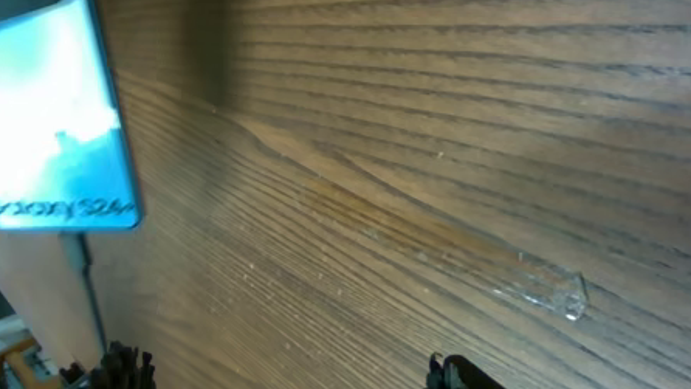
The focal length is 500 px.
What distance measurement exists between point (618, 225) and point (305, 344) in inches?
6.53

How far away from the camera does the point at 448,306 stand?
201 mm

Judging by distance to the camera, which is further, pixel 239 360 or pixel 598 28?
pixel 239 360

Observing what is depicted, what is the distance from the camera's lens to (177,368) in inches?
14.74

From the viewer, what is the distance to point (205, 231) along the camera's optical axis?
303 mm

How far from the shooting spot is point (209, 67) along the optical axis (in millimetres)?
261

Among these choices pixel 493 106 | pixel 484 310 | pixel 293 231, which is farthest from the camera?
pixel 293 231

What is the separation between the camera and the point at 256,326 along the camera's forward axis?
0.291 meters

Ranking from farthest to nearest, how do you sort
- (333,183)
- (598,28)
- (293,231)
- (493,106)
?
1. (293,231)
2. (333,183)
3. (493,106)
4. (598,28)

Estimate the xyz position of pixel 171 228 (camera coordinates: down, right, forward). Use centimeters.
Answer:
(2.3, -11.8, 33.0)

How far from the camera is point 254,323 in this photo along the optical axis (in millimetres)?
292

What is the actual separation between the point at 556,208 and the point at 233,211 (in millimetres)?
172

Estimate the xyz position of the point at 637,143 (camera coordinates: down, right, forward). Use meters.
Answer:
(-0.014, 0.081, 0.147)

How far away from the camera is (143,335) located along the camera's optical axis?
402 mm

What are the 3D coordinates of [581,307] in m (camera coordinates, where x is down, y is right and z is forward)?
(0.036, 0.076, 0.168)

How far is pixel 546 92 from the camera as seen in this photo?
159mm

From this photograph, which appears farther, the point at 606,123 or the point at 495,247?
the point at 495,247

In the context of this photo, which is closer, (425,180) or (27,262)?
(425,180)

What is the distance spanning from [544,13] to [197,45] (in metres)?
0.178

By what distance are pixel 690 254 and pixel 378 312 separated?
119 millimetres

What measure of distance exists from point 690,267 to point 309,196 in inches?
5.71

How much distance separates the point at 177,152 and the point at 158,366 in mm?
199

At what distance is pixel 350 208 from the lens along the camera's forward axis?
0.222m
